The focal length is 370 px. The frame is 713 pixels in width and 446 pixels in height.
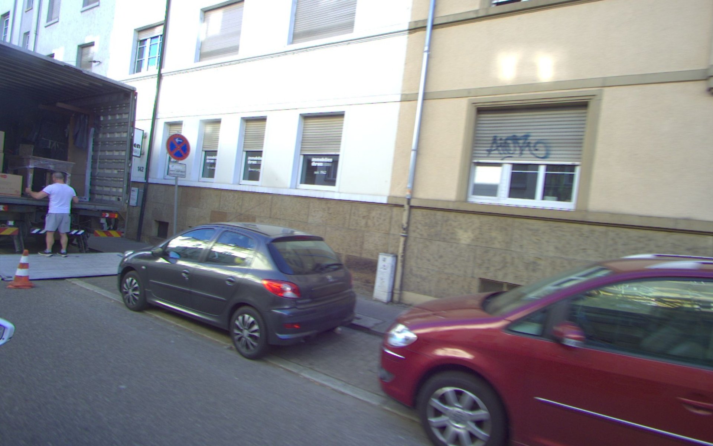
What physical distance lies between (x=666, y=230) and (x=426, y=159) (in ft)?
12.8

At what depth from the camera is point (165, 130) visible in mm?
11945

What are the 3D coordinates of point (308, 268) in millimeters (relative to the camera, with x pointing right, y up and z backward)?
(-583, -399, -4263)

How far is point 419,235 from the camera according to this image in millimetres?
7182

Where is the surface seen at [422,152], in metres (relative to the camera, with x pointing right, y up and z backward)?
(1.27, 1.53, -7.26)

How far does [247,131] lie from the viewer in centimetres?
1010

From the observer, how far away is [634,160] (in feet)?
18.2

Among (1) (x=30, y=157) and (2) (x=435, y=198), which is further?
(1) (x=30, y=157)

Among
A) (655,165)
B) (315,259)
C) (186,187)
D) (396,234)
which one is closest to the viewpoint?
(315,259)

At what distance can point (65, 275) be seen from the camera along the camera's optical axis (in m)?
6.90

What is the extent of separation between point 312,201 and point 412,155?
8.60 feet

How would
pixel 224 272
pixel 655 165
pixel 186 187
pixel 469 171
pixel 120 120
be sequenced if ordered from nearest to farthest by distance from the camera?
pixel 224 272 → pixel 655 165 → pixel 469 171 → pixel 120 120 → pixel 186 187

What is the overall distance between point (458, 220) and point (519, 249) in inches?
45.7

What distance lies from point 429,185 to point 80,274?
6.95 meters

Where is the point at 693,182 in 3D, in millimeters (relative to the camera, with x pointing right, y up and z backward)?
(4742, 683, -5186)

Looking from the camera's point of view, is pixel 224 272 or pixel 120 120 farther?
pixel 120 120

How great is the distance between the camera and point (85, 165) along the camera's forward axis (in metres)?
9.46

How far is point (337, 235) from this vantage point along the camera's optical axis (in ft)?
26.7

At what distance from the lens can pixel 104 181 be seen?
9.45 m

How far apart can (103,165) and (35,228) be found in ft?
7.28

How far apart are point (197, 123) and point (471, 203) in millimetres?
8480

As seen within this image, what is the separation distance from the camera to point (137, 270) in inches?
204

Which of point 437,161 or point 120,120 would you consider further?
point 120,120
